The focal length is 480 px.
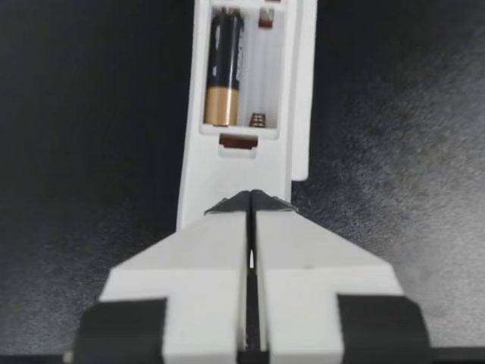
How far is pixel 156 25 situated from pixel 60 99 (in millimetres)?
56

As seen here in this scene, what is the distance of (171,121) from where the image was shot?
0.734ft

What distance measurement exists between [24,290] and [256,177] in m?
0.121

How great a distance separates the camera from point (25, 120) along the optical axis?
0.224m

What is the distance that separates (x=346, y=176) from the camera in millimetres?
224

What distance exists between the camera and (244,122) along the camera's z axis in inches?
8.37

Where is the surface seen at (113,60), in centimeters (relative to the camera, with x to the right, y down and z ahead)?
(-6.7, -5.5, 22.5)

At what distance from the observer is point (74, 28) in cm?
22.5

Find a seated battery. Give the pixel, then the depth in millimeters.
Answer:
[225, 64], 201 millimeters

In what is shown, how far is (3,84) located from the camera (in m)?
0.224

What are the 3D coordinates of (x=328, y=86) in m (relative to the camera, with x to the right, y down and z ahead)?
(0.033, -0.044, 0.226)

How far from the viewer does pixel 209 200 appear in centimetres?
19.4

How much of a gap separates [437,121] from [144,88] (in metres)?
0.137

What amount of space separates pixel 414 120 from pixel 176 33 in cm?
11.8

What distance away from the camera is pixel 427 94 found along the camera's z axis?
225 millimetres
